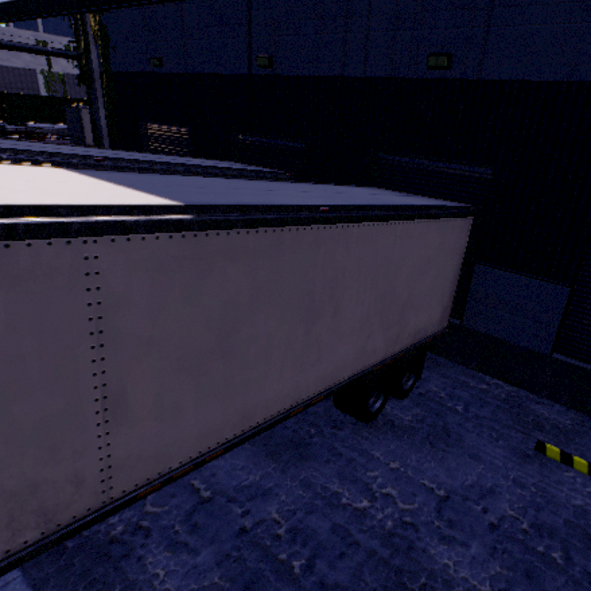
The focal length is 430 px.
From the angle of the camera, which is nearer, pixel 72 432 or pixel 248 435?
pixel 72 432

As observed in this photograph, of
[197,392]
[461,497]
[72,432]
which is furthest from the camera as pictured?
[461,497]

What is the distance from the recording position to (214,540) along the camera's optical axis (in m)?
5.44

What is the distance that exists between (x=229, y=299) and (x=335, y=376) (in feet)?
8.68

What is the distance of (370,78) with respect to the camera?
9785 millimetres

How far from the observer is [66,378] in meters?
3.50

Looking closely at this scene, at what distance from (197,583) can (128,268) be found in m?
3.73

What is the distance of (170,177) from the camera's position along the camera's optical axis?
247 inches

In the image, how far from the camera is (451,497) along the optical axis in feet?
20.5

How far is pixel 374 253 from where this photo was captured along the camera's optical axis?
6.28m

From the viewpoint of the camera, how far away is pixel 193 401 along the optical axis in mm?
4507

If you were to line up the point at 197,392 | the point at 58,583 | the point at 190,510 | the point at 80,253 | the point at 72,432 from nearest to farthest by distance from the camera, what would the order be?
the point at 80,253, the point at 72,432, the point at 197,392, the point at 58,583, the point at 190,510

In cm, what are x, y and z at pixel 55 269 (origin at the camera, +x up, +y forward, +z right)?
(16, 324, -165)

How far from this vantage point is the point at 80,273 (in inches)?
132

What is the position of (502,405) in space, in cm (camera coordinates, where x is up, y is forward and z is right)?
(-243, 883, 455)

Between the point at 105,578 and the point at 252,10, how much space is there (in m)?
12.5

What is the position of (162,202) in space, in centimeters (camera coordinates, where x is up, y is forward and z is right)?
(79, 395, -113)

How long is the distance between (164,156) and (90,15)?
9474mm

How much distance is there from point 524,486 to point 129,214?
274 inches

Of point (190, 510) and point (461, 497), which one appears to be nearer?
point (190, 510)

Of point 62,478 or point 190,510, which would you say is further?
point 190,510

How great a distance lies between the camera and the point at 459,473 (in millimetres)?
6774

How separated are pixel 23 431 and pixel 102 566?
8.95 feet
